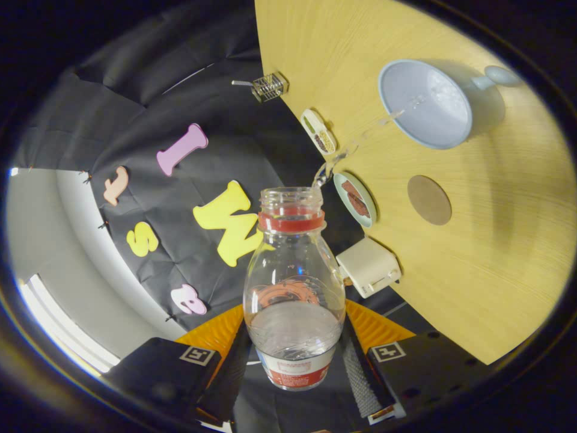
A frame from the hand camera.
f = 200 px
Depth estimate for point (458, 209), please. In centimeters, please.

Looks like 21 centimeters.

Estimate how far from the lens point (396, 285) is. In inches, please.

It's 30 inches away.

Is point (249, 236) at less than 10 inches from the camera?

no

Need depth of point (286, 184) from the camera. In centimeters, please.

I'd estimate 79 centimeters.

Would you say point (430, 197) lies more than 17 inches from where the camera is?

no

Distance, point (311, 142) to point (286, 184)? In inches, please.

About 9 inches apart.

